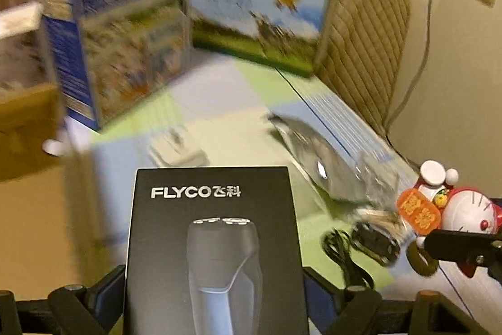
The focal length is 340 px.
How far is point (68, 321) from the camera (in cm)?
7.6
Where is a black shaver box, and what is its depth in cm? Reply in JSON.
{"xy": [213, 254], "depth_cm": 14.2}
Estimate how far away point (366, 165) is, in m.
0.386
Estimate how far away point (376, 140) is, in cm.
51.3
